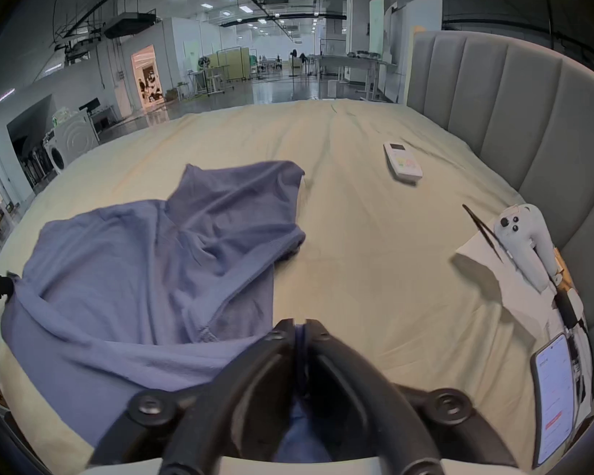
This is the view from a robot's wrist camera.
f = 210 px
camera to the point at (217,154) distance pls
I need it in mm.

450 millimeters

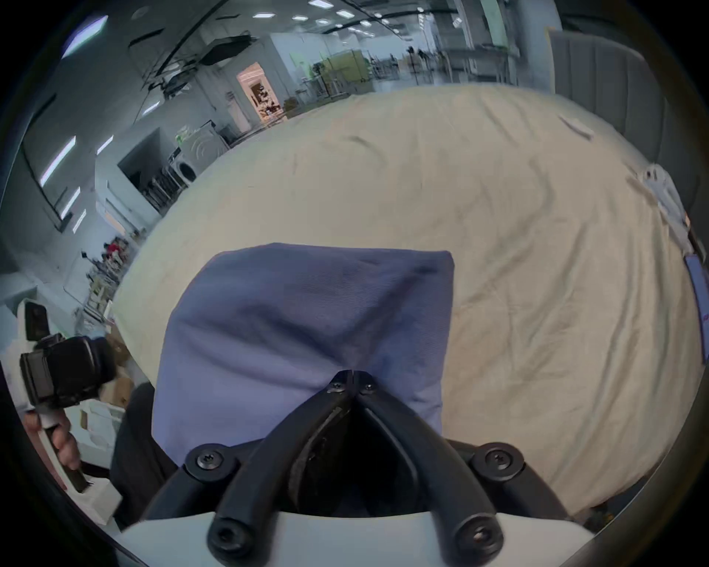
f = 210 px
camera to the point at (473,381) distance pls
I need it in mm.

94 millimeters

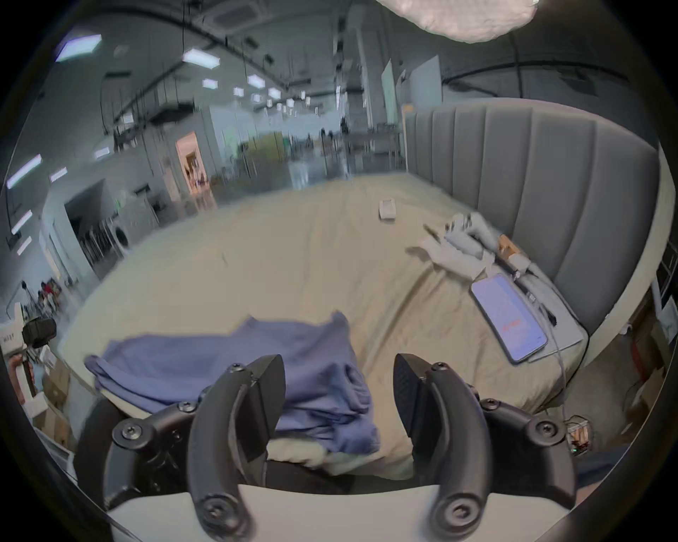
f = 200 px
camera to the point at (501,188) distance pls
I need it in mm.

379 millimeters

